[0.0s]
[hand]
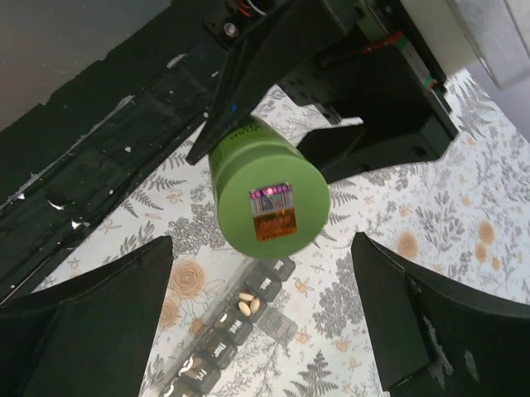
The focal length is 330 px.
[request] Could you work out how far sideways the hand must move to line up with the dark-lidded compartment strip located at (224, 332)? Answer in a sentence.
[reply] Laterally, the dark-lidded compartment strip located at (224, 332) lies away from the gripper tips by 4.2 cm left.
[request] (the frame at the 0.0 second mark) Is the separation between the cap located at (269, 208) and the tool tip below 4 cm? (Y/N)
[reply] Y
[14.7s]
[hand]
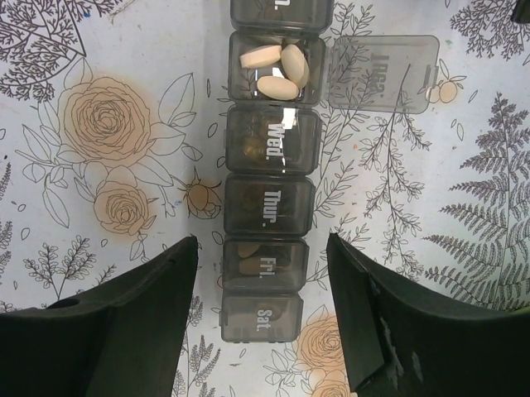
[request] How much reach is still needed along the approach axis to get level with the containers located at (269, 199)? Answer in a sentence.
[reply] The axial distance from the jaws to the containers located at (269, 199) is 0.7 cm.
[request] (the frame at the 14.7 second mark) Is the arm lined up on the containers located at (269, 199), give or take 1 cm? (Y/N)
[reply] N
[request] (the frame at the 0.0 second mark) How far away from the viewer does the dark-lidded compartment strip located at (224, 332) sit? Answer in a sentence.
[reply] The depth of the dark-lidded compartment strip located at (224, 332) is 34.8 cm.
